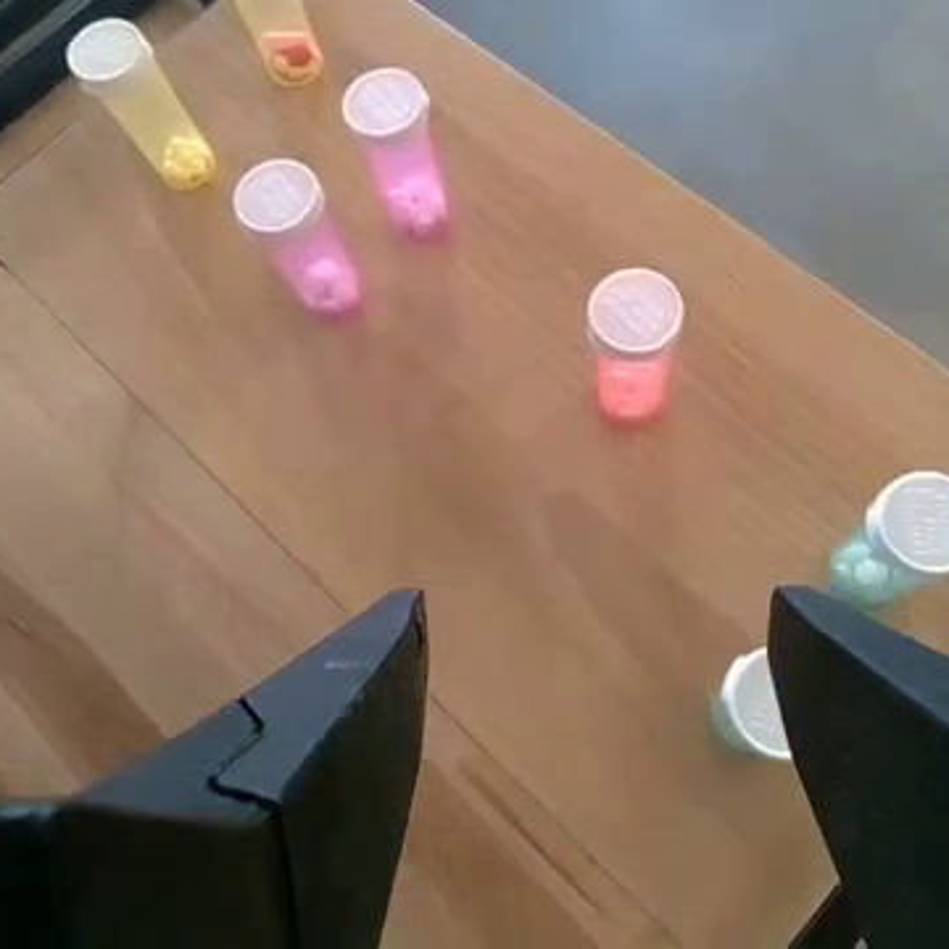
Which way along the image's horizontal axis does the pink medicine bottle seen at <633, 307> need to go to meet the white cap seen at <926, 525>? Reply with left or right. Right.
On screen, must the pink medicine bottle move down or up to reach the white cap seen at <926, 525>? Down.
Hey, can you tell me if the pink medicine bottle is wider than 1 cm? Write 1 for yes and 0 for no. 1
